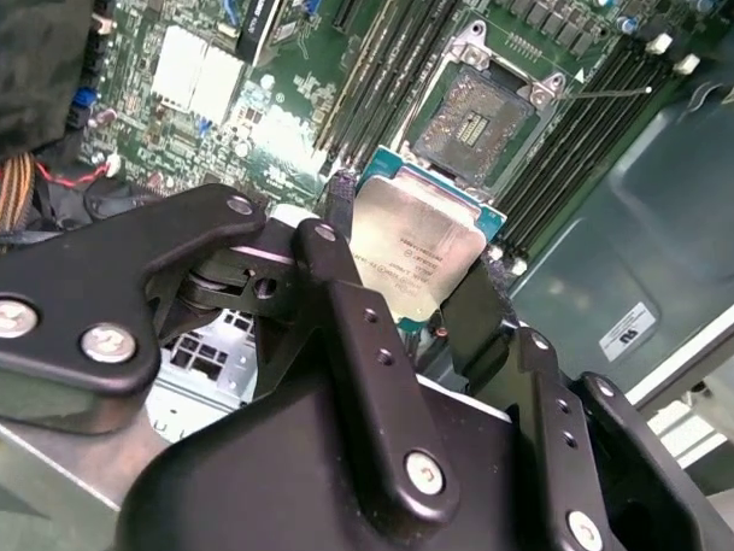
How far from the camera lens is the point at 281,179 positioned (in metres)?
0.32

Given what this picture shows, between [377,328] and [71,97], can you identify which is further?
[71,97]

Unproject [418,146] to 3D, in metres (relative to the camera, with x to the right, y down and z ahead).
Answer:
(0.032, -0.080, 0.297)

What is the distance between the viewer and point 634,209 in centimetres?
26.9

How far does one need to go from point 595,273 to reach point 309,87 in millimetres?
201

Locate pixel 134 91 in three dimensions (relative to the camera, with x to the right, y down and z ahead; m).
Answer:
(-0.142, -0.113, 0.292)

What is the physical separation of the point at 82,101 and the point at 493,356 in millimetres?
293

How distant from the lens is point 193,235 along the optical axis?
8.8cm

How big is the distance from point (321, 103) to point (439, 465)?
10.38 inches

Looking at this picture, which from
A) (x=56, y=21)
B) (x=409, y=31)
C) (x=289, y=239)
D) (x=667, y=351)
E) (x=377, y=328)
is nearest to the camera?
(x=377, y=328)

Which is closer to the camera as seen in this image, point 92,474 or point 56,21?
point 92,474

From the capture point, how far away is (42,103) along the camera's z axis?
24.6 centimetres

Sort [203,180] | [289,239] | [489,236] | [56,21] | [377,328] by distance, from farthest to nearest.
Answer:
[203,180], [56,21], [489,236], [289,239], [377,328]

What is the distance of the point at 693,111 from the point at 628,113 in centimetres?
3.2

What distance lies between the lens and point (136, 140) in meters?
0.31

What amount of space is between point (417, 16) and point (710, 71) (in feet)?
0.54

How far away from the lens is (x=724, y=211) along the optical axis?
0.692ft

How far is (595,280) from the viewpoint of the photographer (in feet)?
0.89

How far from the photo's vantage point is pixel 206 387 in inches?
12.27

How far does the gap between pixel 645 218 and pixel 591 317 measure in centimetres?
6.1

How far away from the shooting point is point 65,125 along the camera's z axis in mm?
290

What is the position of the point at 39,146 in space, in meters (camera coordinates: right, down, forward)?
(-0.182, -0.072, 0.264)

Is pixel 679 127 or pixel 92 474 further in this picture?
pixel 679 127
